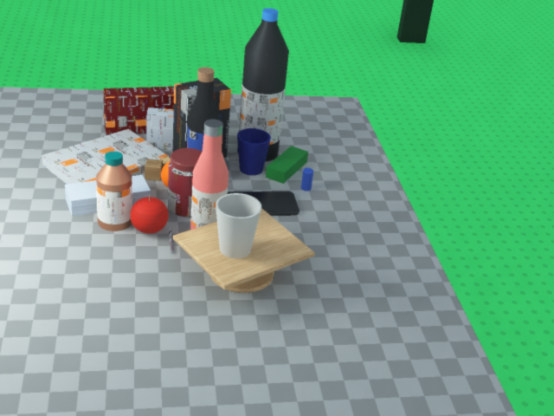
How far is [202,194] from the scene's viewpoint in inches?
53.84

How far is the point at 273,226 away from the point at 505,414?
48.8 centimetres

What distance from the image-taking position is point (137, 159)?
1629 millimetres

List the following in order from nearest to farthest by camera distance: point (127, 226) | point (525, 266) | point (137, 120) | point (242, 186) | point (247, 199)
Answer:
1. point (247, 199)
2. point (127, 226)
3. point (242, 186)
4. point (137, 120)
5. point (525, 266)

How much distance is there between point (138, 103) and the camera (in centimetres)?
171.4

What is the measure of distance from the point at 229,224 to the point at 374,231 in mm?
363

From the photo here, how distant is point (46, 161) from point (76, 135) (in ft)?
0.47

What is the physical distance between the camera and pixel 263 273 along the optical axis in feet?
4.22

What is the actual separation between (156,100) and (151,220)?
39.9 centimetres

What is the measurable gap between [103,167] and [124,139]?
0.30 metres

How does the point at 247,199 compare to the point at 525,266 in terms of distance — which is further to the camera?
the point at 525,266

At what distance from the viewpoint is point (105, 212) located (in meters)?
1.43

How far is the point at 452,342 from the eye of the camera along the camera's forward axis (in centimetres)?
127.5

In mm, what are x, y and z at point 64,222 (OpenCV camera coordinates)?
(-378, 25, 1455)

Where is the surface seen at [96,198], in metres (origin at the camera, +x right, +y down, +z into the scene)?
(-0.325, -0.016, 1.473)

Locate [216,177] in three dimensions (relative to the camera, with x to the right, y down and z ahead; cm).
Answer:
(-10.0, -5.1, 135.2)

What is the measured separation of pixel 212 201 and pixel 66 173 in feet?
1.15

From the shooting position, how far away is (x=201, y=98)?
4.973ft

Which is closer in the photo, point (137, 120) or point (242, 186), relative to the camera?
point (242, 186)

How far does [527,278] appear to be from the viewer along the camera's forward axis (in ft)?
8.53

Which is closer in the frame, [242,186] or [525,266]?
[242,186]

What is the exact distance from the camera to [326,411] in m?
1.13

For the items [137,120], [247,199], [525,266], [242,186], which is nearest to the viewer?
[247,199]
